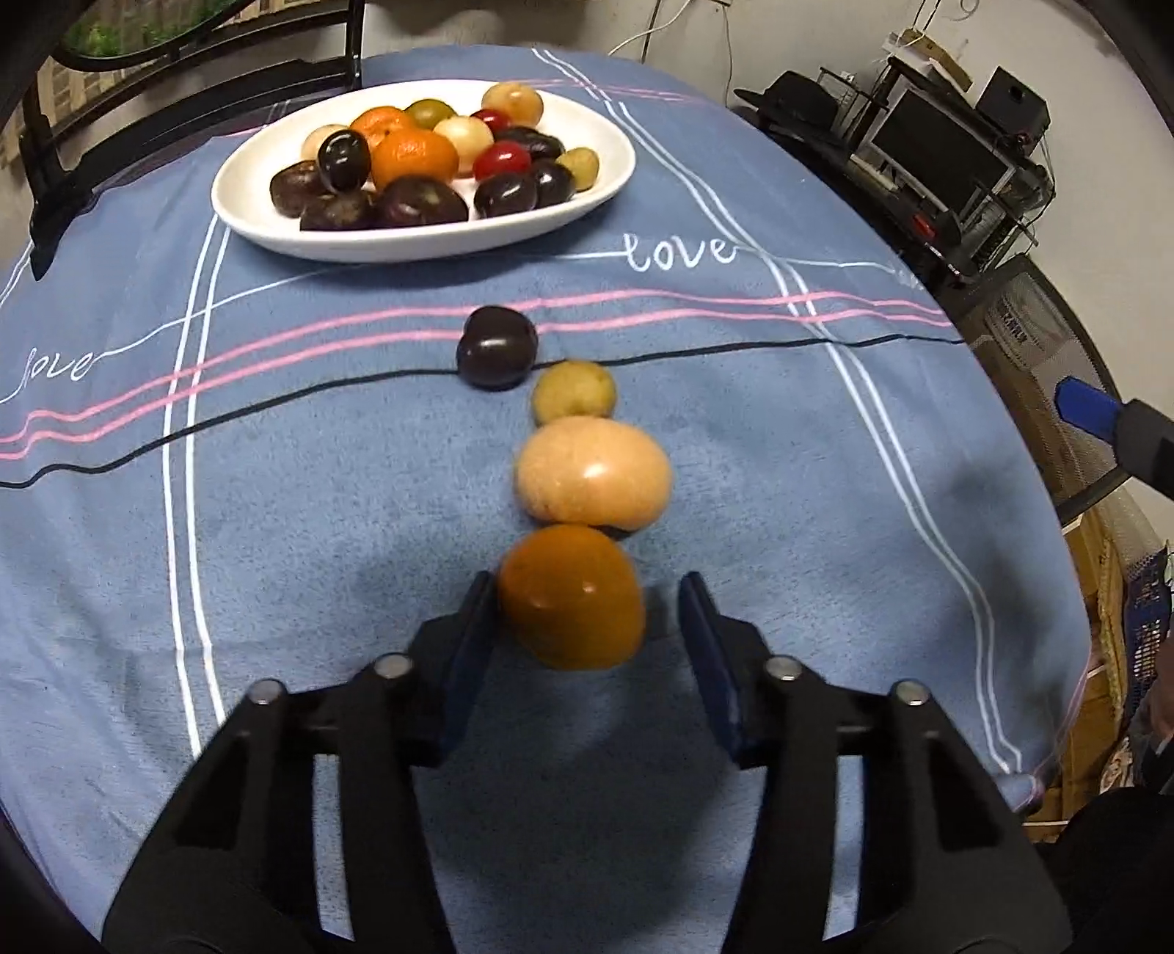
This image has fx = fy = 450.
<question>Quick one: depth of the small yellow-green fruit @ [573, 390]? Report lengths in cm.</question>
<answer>About 14.5 cm</answer>
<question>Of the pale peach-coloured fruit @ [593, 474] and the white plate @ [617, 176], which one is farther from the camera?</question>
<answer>The white plate</answer>
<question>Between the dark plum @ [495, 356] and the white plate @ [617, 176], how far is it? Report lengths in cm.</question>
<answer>About 14.2 cm</answer>
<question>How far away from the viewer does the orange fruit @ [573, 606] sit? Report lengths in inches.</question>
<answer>About 4.1 in</answer>
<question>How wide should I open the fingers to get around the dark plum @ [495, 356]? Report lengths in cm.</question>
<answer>About 2.8 cm</answer>
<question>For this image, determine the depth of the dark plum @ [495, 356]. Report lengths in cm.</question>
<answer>About 15.1 cm</answer>
